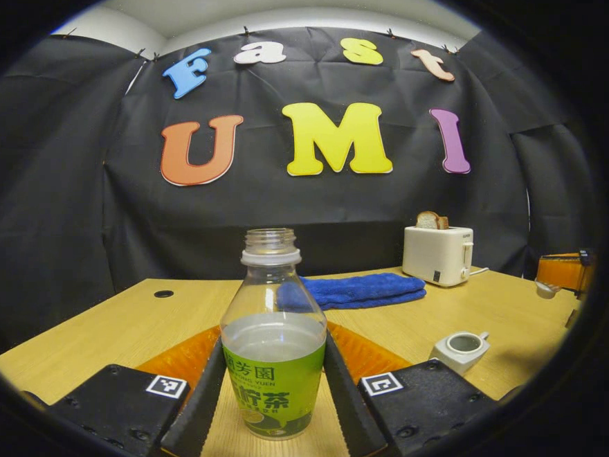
**How do the uncapped bottle at [272, 341] and the wooden table at [120, 328] compare, which is closer to the camera?**
uncapped bottle

**From where this photo was taken, how far away is pixel [414, 151], in cm? Leave out the unit.**
69.2

**Find the distance between pixel [360, 158] and the uncapped bottle at [272, 341]. Give it in cm. Leave out the unit.**
67.7

**Estimate how far from the lens pixel [269, 205] is. Give it in cm. Leave out the unit.**
62.7

**Looking at this photo, what's the depth of pixel [258, 208], in cm? Leave out the unit.**
62.4

